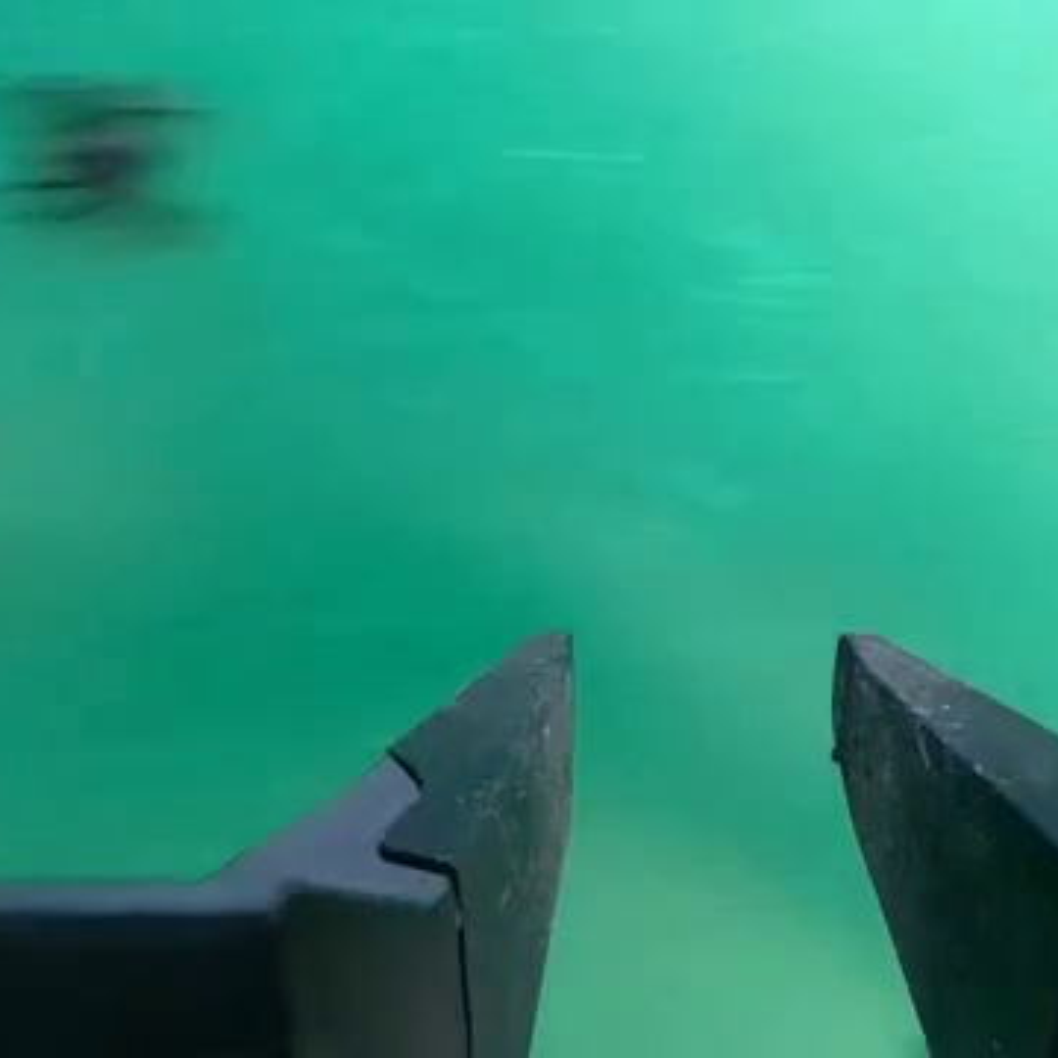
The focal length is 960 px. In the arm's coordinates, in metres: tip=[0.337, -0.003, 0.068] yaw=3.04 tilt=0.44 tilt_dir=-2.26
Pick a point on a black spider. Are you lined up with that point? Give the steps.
Black spider: at (98, 121)
Spot straight below the gripper: (590, 622)
Error right in the picture ≈ -0.086 m
Error up in the picture ≈ 0.086 m
Picture right, in the arm's axes = (cos(yaw), sin(yaw)) = (cos(3.04), sin(3.04)) = (-0.995, 0.101)
Picture up, in the arm's axes = (-sin(yaw), cos(yaw)) = (-0.101, -0.995)
Move = error right × picture right + error up × picture up = -0.086 × (-0.995, 0.101) + 0.086 × (-0.101, -0.995) = (0.077, -0.094) m
Goal = tip + move = (0.337, -0.003) + (0.077, -0.094) = (0.414, -0.097) m
Length of the move = √(0.077² + (-0.094)²) = 0.122 m
Lined up (within 0.02 m)? 0.122 ≥ 0.02, so no
